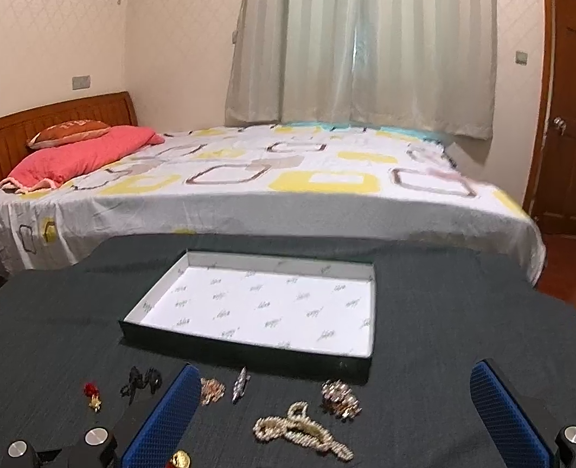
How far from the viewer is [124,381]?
1.102 feet

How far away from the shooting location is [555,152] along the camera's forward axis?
165.6 centimetres

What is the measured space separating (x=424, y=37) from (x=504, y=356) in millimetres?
1888

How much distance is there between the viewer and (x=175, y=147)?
60.99 inches

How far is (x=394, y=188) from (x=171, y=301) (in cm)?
53.2

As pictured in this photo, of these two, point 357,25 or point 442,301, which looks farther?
point 357,25

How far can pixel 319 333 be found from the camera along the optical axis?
40.5 cm

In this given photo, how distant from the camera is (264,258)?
1.769ft

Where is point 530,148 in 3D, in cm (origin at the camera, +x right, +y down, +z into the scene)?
(157.0, -62.7, 173.8)

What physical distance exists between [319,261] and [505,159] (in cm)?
195.2

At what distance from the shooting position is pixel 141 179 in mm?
984

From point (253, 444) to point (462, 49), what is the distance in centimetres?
212.7

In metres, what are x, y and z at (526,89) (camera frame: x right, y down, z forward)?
(1.473, -1.002, 1.590)

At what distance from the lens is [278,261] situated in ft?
1.755

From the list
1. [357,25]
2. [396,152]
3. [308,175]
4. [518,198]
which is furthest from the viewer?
[518,198]

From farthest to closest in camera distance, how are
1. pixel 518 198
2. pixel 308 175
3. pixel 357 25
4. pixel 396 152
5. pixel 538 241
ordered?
pixel 518 198
pixel 357 25
pixel 396 152
pixel 308 175
pixel 538 241

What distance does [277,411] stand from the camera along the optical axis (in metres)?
0.298

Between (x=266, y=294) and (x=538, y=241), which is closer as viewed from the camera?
(x=266, y=294)

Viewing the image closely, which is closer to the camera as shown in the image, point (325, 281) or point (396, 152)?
point (325, 281)

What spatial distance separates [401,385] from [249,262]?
316 mm

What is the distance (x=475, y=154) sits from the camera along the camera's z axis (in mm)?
1850

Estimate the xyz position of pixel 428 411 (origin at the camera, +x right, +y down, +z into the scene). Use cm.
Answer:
(13.8, 17.8, 27.8)

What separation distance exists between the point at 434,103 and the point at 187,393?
2028mm
